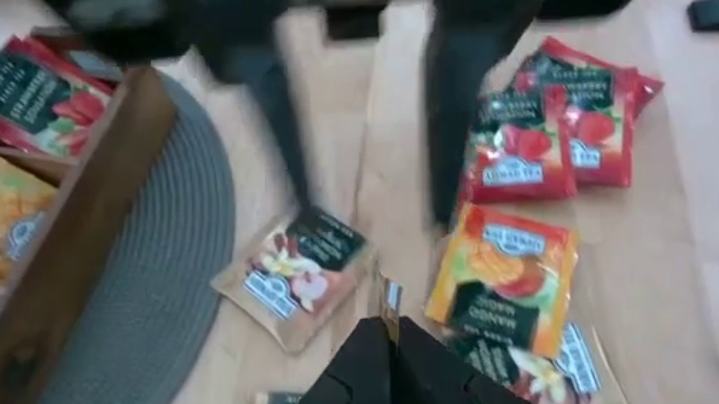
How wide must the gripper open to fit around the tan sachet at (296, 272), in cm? roughly 7.2 cm
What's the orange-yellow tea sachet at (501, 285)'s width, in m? The orange-yellow tea sachet at (501, 285): about 0.065 m.
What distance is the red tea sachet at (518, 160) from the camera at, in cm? Close to 26.4 cm.
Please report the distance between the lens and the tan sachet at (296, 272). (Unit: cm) The tan sachet at (296, 272) sits about 25.6 cm away.
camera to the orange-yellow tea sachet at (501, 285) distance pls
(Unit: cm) Roughly 23.7 cm from the viewpoint.
